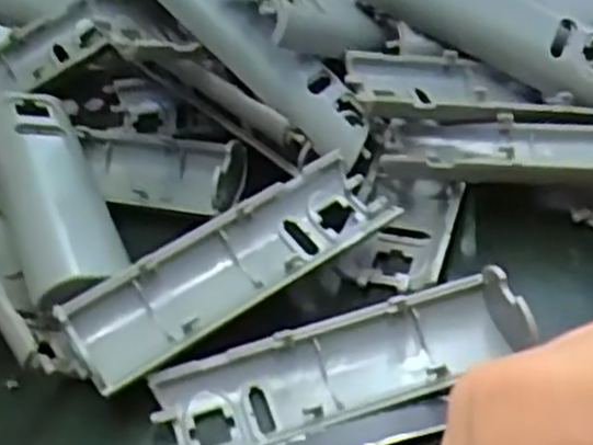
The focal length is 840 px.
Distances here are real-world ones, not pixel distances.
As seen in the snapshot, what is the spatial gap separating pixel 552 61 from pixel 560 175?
61 millimetres

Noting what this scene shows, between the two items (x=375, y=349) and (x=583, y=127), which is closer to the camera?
(x=375, y=349)

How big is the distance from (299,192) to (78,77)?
147 mm

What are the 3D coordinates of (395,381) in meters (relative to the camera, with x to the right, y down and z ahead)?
(0.028, 0.046, 0.241)

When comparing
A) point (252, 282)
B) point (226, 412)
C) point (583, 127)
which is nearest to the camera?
point (226, 412)

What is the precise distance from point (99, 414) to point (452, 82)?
17.3 cm

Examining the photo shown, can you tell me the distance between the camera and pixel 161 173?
314 mm

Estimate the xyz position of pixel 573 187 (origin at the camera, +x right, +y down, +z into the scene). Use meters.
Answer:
(0.091, -0.011, 0.274)

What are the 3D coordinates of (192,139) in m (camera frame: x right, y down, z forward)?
(-0.039, -0.031, 0.315)

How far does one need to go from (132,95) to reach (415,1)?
122 mm

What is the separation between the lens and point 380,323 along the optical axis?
0.249 metres

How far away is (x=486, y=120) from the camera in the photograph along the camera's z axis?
0.292m

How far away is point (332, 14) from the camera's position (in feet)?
0.990

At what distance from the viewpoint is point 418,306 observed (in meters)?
0.250

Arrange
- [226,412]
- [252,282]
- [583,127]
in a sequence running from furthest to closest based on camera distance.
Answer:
[583,127]
[252,282]
[226,412]

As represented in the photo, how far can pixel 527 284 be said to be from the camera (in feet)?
0.895

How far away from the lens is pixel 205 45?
28.5cm

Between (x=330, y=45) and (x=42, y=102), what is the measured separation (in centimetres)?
11.1

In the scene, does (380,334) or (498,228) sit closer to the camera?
(380,334)

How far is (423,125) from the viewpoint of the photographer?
0.296m

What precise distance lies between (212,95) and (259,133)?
0.080 ft

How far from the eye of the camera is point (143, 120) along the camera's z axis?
35.2 centimetres

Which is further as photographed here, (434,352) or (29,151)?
(29,151)
